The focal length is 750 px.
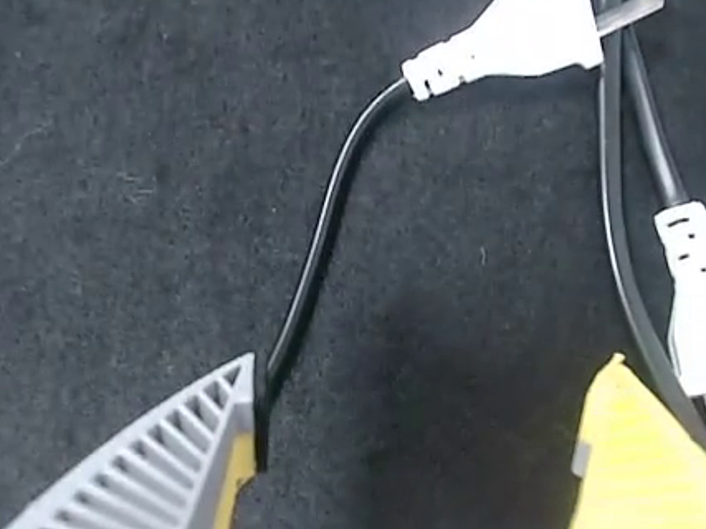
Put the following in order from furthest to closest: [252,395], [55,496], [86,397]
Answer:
[86,397] → [252,395] → [55,496]

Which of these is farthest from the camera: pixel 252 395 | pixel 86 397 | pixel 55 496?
pixel 86 397

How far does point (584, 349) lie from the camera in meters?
0.161

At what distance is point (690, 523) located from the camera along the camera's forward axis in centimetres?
9.1

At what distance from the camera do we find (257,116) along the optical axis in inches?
6.65

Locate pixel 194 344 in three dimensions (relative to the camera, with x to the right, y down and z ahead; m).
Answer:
(-0.035, 0.018, 0.162)

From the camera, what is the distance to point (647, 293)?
16.2cm

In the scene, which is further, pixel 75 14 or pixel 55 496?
pixel 75 14

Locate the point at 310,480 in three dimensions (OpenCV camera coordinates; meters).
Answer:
(-0.009, 0.045, 0.158)

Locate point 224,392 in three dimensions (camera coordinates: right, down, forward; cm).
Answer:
(-2.0, 2.0, 11.5)

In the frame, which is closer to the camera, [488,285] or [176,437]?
[176,437]

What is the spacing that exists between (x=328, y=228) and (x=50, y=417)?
7.3 cm

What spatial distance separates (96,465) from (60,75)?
0.108 m

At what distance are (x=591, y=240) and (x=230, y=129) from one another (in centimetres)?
8.2

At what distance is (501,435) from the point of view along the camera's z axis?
6.25 inches

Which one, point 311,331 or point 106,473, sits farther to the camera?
point 311,331

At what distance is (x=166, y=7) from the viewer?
6.81 inches

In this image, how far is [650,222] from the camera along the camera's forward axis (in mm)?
164

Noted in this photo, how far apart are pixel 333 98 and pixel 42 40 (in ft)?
0.230

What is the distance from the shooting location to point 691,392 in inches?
5.81

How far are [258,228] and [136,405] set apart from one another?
4.7cm

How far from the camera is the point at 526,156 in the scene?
166 mm
